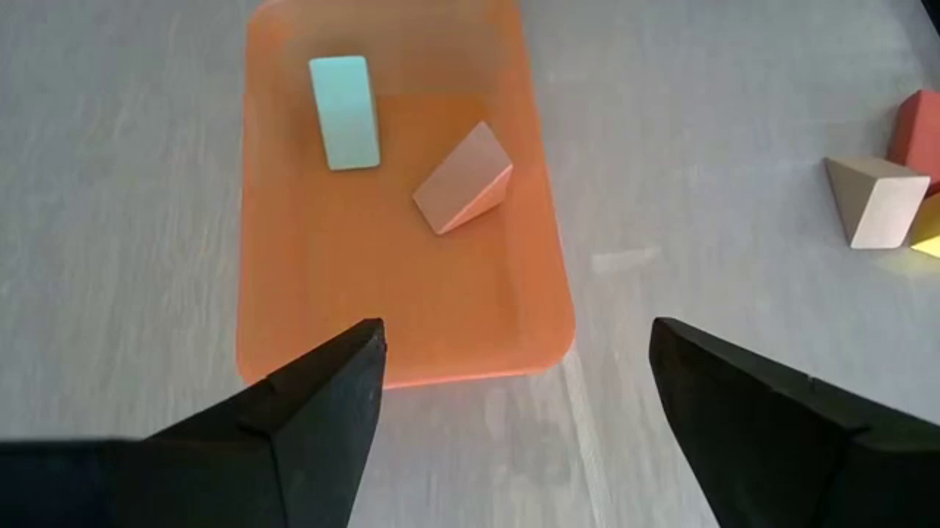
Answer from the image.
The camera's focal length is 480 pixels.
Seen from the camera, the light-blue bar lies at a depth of 25.1 cm.
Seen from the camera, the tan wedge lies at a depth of 24.5 cm.
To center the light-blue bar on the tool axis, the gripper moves 7.5 cm to the left and 4.3 cm up.
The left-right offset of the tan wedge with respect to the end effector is 1.2 cm to the left.
